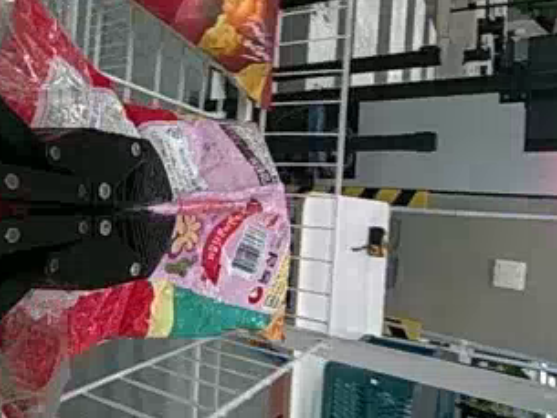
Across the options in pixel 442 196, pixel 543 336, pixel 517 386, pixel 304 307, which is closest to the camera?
pixel 517 386

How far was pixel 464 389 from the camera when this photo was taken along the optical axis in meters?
0.262

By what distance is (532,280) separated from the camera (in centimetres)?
159.4

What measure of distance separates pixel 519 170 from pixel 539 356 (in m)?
0.786

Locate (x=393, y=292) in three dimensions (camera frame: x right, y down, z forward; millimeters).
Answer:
(563, 411, 1904)

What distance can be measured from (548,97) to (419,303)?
1.120 meters

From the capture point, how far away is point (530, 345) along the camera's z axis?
158.8cm

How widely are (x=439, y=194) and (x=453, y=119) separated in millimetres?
356

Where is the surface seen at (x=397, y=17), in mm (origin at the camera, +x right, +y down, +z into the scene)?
(1168, -1889, 3796)

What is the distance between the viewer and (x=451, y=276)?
176.6cm

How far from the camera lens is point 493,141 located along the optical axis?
1677 millimetres

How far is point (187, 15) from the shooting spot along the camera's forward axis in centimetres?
23.3

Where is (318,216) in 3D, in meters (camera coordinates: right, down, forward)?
(0.085, 0.015, 0.832)

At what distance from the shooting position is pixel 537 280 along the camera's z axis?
1.583 meters

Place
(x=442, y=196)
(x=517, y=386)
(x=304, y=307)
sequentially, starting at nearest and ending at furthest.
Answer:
1. (x=517, y=386)
2. (x=304, y=307)
3. (x=442, y=196)

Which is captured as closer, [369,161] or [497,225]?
[497,225]

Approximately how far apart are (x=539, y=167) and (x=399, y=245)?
2.291ft

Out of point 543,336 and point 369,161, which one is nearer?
point 543,336

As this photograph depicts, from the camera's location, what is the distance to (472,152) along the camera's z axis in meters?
1.723

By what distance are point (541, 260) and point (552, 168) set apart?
1.259 ft

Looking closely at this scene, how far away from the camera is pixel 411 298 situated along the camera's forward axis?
1856 mm

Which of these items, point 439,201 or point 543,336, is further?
point 439,201

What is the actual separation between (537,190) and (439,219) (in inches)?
16.71
